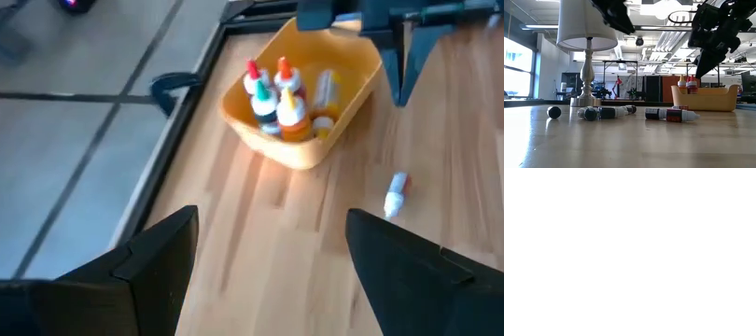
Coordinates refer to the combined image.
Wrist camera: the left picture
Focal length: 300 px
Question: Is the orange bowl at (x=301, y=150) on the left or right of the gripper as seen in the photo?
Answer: Right.

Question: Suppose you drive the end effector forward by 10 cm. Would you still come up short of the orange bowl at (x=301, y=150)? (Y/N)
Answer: Y.

